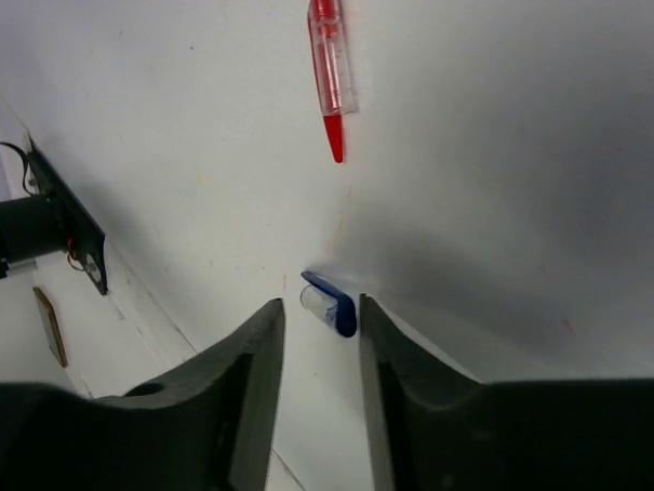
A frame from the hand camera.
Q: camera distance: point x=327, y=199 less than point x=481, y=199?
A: No
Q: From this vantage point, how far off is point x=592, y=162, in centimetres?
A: Approx. 9.3 cm
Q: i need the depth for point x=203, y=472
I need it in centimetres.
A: Approx. 6.1 cm
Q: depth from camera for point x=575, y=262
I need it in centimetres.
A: Approx. 10.2 cm
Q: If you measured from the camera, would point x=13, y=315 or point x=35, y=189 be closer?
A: Point x=35, y=189
